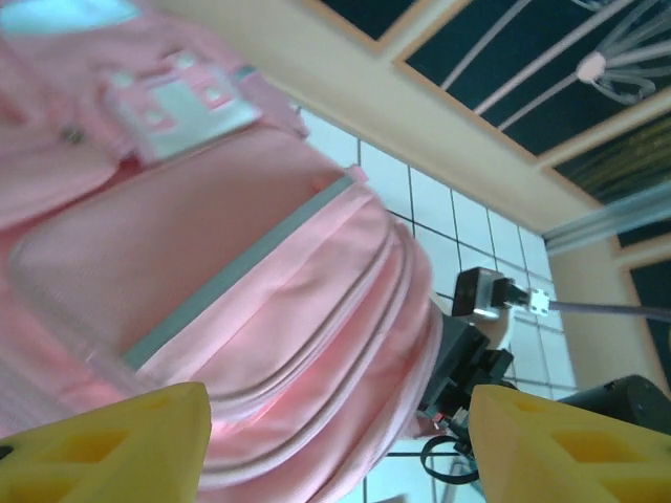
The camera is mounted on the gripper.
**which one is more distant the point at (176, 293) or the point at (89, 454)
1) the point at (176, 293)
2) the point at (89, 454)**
1) the point at (176, 293)

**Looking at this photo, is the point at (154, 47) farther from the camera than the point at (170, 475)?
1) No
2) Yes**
2) Yes

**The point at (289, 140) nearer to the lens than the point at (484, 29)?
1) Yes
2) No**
1) Yes

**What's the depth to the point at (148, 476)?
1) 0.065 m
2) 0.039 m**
1) 0.065 m

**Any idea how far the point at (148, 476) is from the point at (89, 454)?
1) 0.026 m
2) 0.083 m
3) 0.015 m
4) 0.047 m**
3) 0.015 m

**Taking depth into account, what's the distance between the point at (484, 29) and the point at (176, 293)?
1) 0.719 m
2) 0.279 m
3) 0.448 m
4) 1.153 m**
3) 0.448 m

